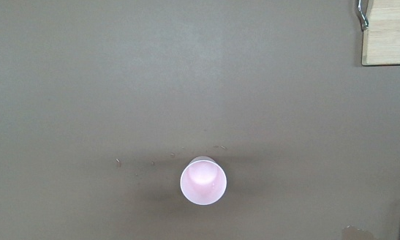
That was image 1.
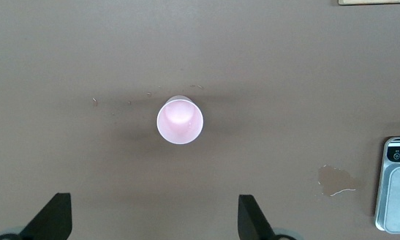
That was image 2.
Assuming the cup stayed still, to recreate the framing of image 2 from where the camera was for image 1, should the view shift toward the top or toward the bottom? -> Toward the bottom.
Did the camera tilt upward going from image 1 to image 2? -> No.
